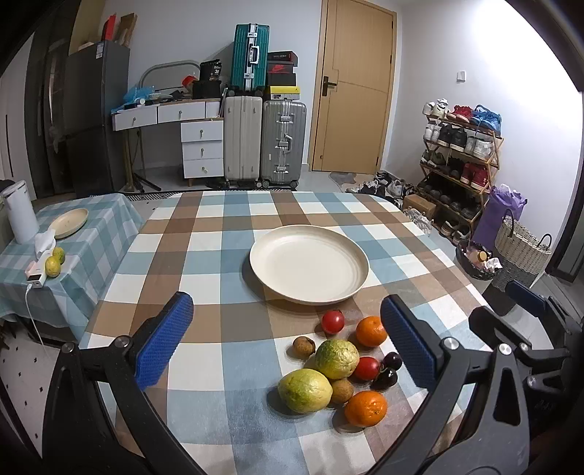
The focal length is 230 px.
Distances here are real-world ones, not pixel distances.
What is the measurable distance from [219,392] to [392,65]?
3060 mm

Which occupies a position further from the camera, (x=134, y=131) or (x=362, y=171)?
(x=362, y=171)

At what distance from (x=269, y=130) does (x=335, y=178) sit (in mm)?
982

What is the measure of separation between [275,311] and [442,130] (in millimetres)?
1792

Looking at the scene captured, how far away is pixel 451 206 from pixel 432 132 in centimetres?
61.7

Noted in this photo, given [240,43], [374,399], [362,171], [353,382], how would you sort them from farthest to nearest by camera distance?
[362,171] → [240,43] → [353,382] → [374,399]

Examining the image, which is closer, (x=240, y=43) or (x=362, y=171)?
(x=240, y=43)

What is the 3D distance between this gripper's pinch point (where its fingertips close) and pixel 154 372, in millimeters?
87

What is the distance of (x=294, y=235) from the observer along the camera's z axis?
0.443m

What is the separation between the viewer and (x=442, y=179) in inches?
62.42

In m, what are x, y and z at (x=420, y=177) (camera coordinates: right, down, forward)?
(1.414, -0.548, 2.023)

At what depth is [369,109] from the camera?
7.304 ft

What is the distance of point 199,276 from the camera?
1.109 feet

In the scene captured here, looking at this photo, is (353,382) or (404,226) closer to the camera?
(353,382)

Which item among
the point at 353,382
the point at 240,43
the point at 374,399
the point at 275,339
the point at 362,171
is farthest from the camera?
the point at 362,171

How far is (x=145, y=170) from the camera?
2.000 meters

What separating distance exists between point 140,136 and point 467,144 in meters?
2.840

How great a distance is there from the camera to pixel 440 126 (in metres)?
1.331

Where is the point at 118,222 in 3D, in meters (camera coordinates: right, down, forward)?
(-0.682, -0.026, 0.726)

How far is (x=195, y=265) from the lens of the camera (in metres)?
0.359

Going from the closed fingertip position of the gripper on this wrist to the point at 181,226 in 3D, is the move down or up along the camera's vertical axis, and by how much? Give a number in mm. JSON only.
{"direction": "up", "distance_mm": 41}

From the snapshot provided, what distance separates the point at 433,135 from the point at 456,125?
0.762 ft

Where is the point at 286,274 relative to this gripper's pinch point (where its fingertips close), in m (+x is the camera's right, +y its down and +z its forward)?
(0.001, 0.039, 0.225)

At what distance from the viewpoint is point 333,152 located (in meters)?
2.451

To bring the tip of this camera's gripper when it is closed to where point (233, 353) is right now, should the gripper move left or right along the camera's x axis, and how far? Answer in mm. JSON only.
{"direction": "left", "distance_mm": 62}

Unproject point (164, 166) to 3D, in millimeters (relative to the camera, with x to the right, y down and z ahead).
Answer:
(-1283, -656, 2059)

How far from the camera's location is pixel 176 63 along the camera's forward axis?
1.514 m
